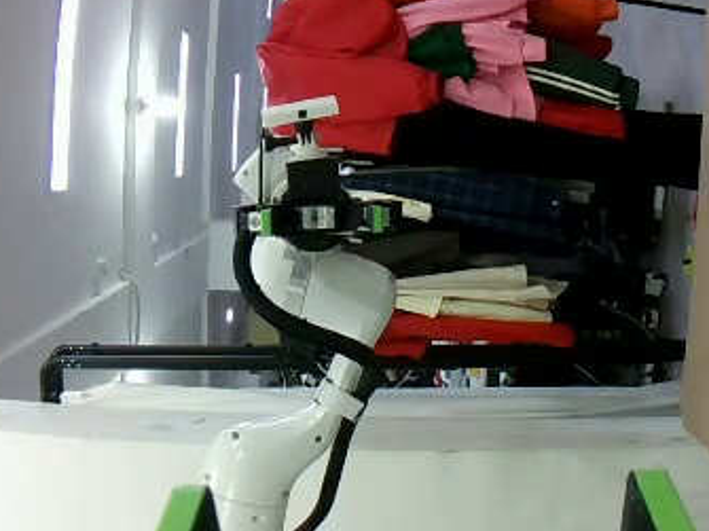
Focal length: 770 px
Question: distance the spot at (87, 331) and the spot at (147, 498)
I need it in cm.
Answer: The distance is about 166.0 cm.

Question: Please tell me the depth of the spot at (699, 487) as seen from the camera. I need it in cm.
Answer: I'd estimate 191.5 cm.

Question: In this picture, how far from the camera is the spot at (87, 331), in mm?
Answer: Roughly 3361 mm from the viewpoint.

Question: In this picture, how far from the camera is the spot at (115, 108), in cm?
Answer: About 363.2 cm.

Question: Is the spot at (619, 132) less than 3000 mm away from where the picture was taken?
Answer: yes

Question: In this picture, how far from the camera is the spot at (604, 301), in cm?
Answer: Looks like 293.0 cm.

